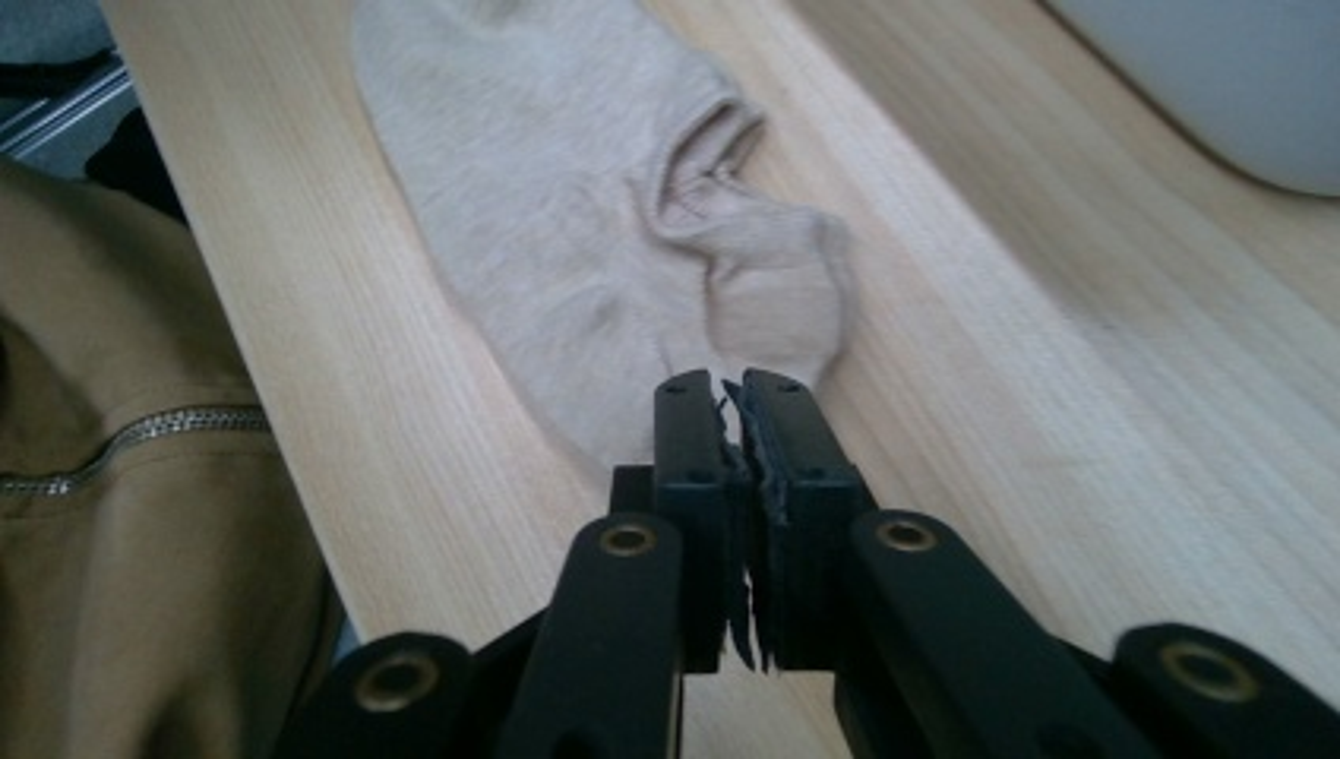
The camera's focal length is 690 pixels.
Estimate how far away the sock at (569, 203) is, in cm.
17.5
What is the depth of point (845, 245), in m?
0.16
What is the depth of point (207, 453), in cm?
19.6
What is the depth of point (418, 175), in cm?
19.0
